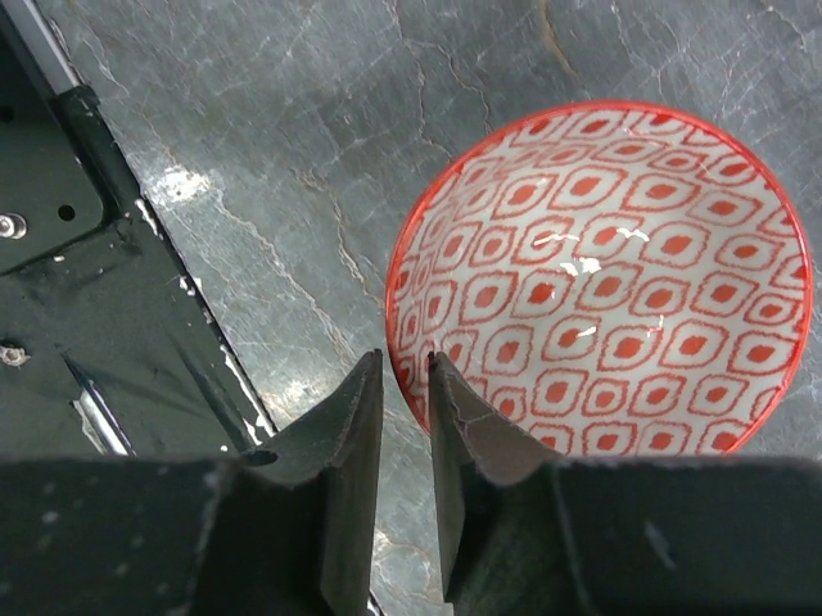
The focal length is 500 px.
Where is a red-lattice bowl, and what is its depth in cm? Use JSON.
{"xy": [606, 266], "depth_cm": 17.8}
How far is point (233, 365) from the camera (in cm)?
21.9
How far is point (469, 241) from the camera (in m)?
0.167
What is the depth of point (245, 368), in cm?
22.1
